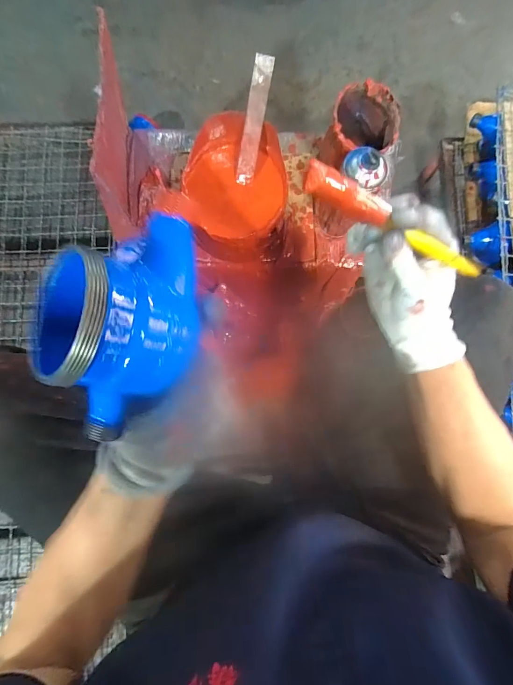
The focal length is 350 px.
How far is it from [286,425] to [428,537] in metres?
0.32

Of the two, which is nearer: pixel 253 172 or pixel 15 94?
pixel 253 172

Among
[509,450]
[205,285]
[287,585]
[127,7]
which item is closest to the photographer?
[287,585]

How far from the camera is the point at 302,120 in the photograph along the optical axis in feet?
2.92

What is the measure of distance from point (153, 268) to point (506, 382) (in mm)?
433

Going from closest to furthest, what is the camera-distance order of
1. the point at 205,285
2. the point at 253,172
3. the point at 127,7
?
the point at 253,172 → the point at 205,285 → the point at 127,7

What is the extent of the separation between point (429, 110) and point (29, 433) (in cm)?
112.2

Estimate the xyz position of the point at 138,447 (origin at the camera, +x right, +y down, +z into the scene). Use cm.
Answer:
(-9.1, 8.0, 26.5)

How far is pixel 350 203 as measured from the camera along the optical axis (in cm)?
24.4

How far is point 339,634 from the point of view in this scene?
0.698 ft

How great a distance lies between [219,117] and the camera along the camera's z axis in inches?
19.39

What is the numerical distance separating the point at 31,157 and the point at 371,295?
769mm

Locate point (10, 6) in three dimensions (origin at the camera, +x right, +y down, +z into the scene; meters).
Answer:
(-0.569, -0.774, 0.798)

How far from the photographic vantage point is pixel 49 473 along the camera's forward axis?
0.34 m

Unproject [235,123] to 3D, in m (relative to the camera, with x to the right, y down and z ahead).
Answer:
(-0.031, -0.316, 0.500)

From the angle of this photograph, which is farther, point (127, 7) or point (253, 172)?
point (127, 7)

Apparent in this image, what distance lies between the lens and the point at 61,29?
81.7cm

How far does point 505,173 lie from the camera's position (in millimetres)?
641

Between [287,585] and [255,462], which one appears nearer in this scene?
[287,585]

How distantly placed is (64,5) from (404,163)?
2.943 ft

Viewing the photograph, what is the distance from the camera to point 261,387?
28.85 inches

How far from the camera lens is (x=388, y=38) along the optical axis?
90.9cm

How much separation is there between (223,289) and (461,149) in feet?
1.98
